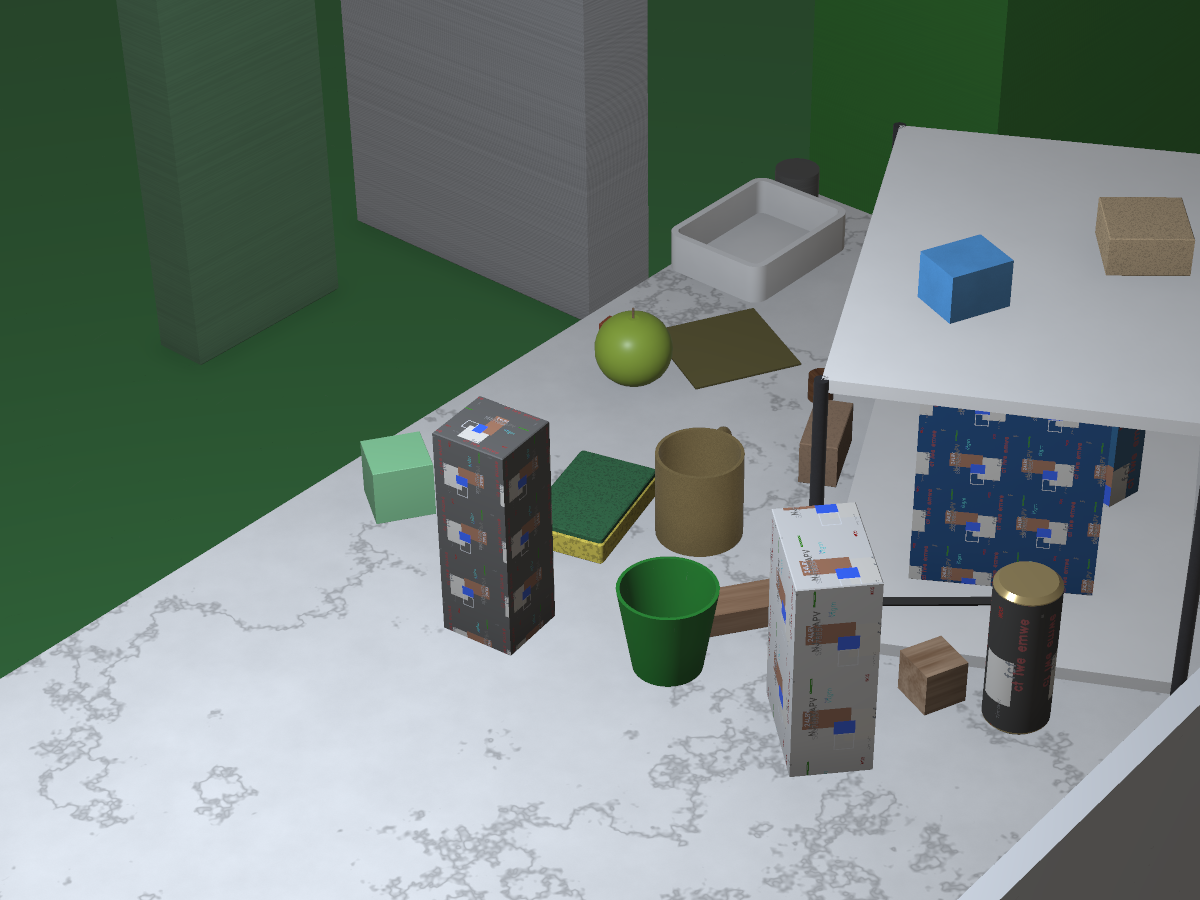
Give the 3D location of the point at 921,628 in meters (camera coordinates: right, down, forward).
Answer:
(0.260, 0.144, 2.099)

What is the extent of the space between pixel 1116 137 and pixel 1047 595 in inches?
70.73

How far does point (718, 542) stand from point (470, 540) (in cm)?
24.8

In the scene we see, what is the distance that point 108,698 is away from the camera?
6.757 feet

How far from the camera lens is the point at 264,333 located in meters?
3.682

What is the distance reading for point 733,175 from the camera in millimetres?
4045

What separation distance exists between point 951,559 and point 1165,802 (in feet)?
1.343

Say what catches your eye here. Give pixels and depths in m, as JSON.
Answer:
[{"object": "tray", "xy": [758, 239], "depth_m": 2.634}, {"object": "pencil", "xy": [936, 601], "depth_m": 2.119}]

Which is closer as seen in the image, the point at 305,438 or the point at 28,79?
the point at 305,438

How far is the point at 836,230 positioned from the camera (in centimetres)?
259.6

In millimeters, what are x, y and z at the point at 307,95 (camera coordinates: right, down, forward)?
(-402, -488, 3575)

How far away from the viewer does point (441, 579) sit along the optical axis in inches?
82.59

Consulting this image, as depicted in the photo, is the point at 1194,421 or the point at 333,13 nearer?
the point at 1194,421

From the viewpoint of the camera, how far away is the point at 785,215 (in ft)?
8.727

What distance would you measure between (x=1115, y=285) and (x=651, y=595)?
0.444m

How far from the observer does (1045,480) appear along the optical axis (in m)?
2.074

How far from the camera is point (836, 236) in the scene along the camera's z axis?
2.601 meters

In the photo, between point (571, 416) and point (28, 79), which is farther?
point (28, 79)
